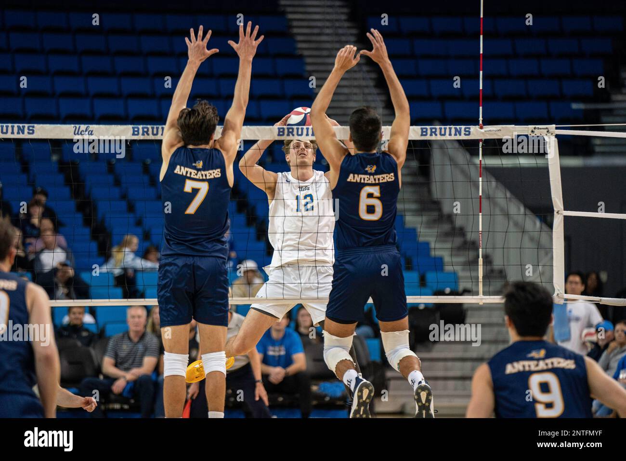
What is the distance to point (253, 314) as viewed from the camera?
23.9 feet

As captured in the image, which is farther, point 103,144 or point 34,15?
point 34,15

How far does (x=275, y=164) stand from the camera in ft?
43.1

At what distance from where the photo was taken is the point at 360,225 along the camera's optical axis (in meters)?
6.04

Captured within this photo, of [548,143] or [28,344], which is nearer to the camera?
[28,344]

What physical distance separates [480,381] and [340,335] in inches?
91.5

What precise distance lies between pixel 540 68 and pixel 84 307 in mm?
11659

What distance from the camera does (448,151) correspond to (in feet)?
42.1

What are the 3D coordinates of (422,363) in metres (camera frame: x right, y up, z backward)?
(1.72, -2.09, -11.72)

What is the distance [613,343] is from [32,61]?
12762 mm

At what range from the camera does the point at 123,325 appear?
10.8 m

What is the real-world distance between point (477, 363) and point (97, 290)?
19.9 ft

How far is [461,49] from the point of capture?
1717 cm

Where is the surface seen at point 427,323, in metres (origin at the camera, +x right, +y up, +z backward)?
(1.74, -1.42, -11.34)

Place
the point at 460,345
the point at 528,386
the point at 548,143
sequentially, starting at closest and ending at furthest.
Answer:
1. the point at 528,386
2. the point at 548,143
3. the point at 460,345

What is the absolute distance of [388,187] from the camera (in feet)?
19.9

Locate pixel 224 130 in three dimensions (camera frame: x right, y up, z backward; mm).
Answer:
(-735, 832, -6211)

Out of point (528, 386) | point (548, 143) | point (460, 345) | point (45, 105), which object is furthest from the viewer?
point (45, 105)

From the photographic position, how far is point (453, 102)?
52.4ft

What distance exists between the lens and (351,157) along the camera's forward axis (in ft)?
20.1

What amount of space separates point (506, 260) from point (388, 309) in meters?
7.24

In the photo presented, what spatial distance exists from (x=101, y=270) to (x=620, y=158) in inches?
392
